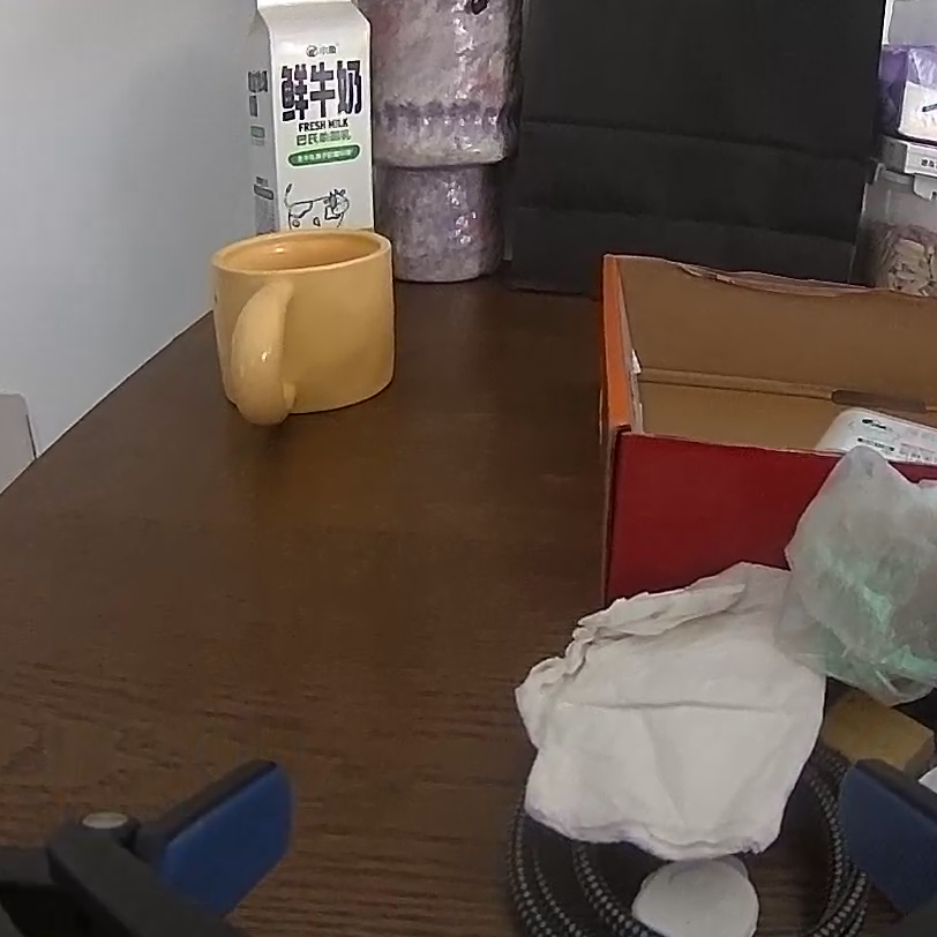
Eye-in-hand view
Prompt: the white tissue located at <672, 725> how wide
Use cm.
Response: 7.7 centimeters.

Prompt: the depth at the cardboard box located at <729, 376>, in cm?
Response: 47.0 centimeters.

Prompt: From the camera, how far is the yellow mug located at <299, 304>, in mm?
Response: 383 millimeters.

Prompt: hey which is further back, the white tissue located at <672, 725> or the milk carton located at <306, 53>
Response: The milk carton.

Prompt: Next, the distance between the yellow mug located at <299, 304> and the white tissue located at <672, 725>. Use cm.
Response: 28.2 centimeters.

